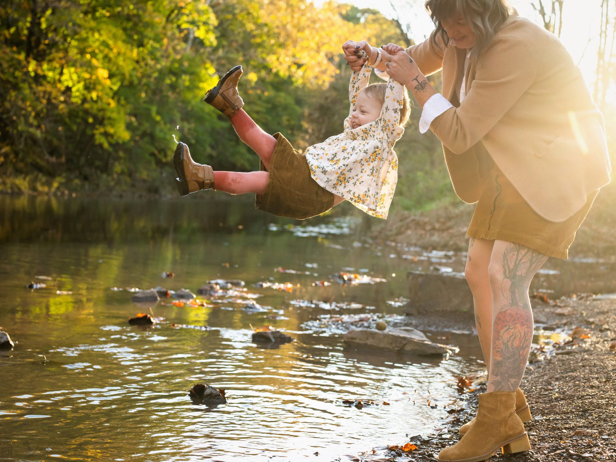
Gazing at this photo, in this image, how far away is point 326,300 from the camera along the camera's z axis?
861 cm

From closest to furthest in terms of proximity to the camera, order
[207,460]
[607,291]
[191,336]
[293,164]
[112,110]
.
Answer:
[207,460] → [293,164] → [191,336] → [607,291] → [112,110]

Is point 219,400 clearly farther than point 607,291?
No

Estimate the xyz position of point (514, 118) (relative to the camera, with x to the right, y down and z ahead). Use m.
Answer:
(1.01, -0.55, 3.23)

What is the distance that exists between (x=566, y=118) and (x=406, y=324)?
465 cm

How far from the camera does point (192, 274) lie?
10.2 metres

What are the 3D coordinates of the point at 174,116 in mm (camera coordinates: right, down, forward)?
(-7521, -6469, 37296)

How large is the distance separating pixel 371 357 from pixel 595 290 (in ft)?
22.0

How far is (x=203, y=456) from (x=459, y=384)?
7.76 ft

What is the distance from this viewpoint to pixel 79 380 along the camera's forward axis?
429 centimetres

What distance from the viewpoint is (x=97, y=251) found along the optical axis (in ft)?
39.3

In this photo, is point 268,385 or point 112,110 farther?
point 112,110

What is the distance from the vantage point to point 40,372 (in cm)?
440

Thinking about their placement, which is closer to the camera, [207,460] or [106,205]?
[207,460]

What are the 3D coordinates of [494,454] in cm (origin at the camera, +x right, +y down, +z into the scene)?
(93, 112, 330)

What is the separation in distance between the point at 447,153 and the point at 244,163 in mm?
49751

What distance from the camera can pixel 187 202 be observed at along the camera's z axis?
37857 mm

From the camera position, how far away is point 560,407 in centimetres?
390

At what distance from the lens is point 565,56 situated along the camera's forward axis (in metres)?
3.20

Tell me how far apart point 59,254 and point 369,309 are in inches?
223

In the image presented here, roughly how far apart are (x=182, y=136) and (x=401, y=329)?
39.1 metres

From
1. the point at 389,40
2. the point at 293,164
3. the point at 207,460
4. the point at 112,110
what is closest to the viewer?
the point at 207,460

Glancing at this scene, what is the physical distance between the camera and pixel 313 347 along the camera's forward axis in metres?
5.95
